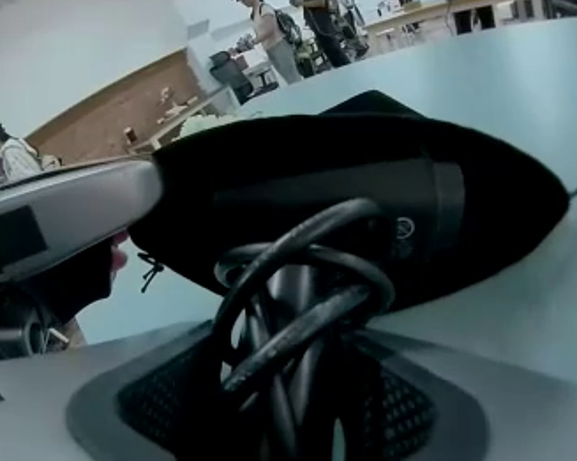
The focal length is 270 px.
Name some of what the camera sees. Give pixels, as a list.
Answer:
- cord (300, 272)
- dryer (424, 216)

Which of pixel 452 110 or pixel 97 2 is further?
pixel 97 2

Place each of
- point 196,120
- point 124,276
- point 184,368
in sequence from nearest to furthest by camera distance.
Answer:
point 184,368
point 124,276
point 196,120

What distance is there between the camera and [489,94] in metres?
0.243

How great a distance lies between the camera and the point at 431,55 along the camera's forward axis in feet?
1.395

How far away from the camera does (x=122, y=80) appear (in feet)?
7.806

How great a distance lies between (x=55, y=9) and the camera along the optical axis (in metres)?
1.583

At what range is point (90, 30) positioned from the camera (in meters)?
1.920

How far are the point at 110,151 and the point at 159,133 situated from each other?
81.8cm

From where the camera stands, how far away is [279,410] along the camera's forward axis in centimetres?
7.7

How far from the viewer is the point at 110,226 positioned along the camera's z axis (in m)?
0.091

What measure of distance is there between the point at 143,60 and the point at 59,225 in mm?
3421

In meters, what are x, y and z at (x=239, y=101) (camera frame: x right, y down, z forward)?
(-0.669, -1.745, 3.317)

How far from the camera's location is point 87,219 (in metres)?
0.086

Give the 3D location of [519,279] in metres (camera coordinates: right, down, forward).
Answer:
(0.119, 0.028, 0.114)

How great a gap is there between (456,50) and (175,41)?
3.468 metres

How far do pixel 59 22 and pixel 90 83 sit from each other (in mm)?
773

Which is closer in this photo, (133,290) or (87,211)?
(87,211)
